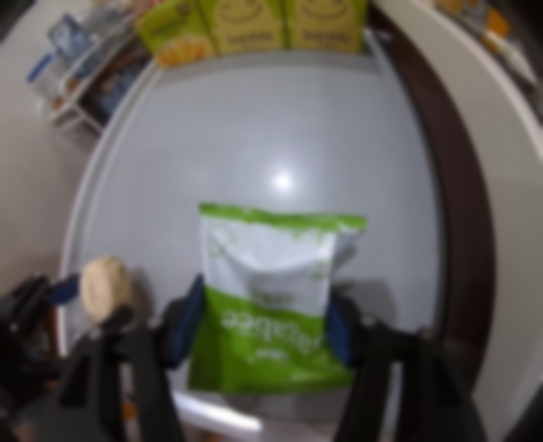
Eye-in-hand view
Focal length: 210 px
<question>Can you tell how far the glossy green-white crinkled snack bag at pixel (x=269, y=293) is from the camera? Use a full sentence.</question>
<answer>From the lens, the glossy green-white crinkled snack bag at pixel (x=269, y=293) is about 9.7 cm away.</answer>
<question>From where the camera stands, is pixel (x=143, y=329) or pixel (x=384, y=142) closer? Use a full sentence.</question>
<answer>Of pixel (x=143, y=329) and pixel (x=384, y=142), the camera is closer to pixel (x=143, y=329).</answer>
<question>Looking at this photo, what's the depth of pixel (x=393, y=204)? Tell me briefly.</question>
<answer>The picture puts pixel (x=393, y=204) at a depth of 15.5 cm.</answer>
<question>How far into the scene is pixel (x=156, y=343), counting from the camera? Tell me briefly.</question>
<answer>The camera is separated from pixel (x=156, y=343) by 5.9 cm.</answer>
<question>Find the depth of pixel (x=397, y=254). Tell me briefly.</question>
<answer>The camera sees pixel (x=397, y=254) at a depth of 14.3 cm.</answer>
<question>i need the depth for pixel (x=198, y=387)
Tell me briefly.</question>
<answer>Measured from the camera, pixel (x=198, y=387) is 7.9 cm away.</answer>
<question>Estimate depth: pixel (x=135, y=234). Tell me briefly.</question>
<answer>Pixel (x=135, y=234) sits 17.8 cm from the camera.</answer>
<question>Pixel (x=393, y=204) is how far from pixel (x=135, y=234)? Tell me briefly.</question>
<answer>The distance separating pixel (x=135, y=234) and pixel (x=393, y=204) is roughly 23.7 cm.</answer>
